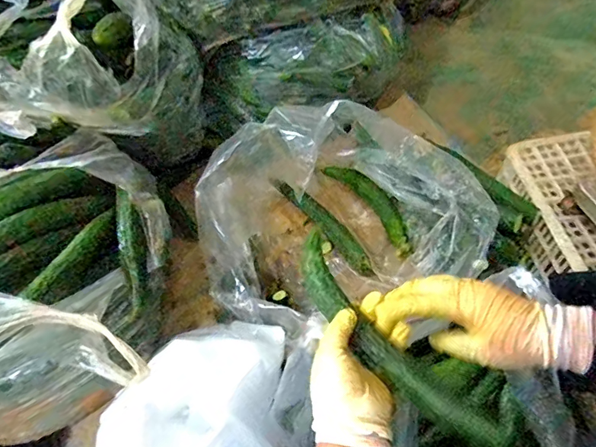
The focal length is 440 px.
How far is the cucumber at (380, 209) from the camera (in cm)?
83.4
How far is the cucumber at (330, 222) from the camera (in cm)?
82.2
